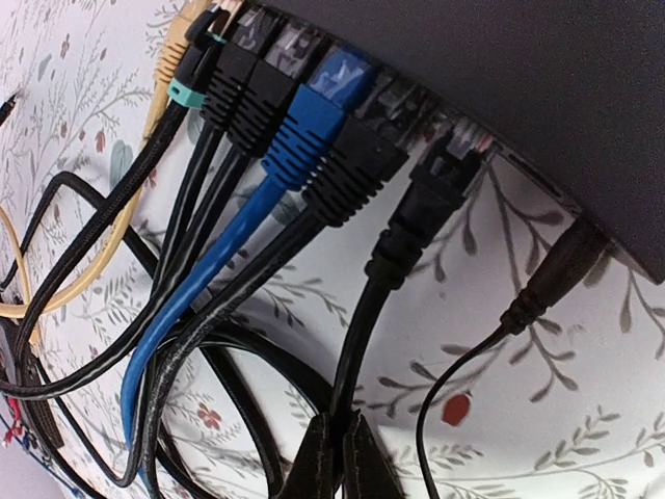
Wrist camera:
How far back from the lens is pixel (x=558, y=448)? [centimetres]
It's 7.3 centimetres away.
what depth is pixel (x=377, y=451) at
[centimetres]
I'd say 7.1 centimetres.
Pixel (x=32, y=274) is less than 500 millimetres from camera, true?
yes
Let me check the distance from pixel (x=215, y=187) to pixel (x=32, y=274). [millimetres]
It's about 253 millimetres.
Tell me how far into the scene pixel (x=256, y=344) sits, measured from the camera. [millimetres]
It's 105 millimetres away.
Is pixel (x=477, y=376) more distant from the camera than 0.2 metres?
no
